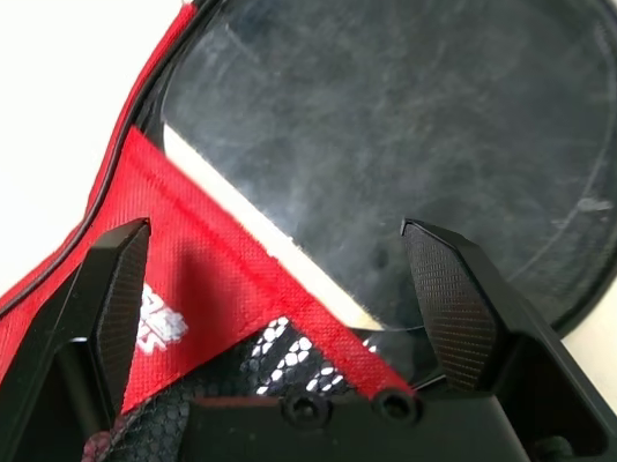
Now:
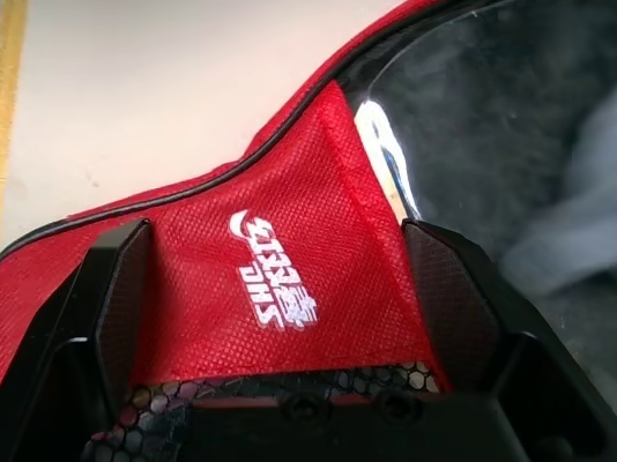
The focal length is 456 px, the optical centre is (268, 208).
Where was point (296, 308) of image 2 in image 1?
[169, 328]
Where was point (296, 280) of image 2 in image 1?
[160, 303]
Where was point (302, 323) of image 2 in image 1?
[178, 336]
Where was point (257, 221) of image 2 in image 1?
hidden
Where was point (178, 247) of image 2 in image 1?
hidden
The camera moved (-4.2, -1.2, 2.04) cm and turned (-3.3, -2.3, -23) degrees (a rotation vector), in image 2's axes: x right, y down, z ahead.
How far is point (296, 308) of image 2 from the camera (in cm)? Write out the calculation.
Same point in image 1: (169, 328)
Lens distortion: small
Corrected for the turn = (169, 328) rotated by (3.3, 2.3, 23) degrees = (156, 257)
Disparity in x = 156 - 296 = -140 px
Pixels from centre = 156 - 268 = -112 px
Depth = (focal length × move right - pixels from centre × move ahead) / disparity = (456 × (-4.2) - (-112) × 2.04) / (-140) = (-1915.2 - (-228.48)) / (-140) = -1686.72 / (-140) = 12.0 cm
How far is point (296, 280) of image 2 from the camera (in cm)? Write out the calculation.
Same point in image 1: (160, 303)
Lens distortion: small
Corrected for the turn = (160, 303) rotated by (3.3, 2.3, 23) degrees = (157, 231)
Disparity in x = 157 - 296 = -139 px
Pixels from centre = 157 - 268 = -111 px
Depth = (focal length × move right - pixels from centre × move ahead) / disparity = (456 × (-4.2) - (-111) × 2.04) / (-139) = (-1915.2 - (-226.44)) / (-139) = -1688.76 / (-139) = 12.1 cm
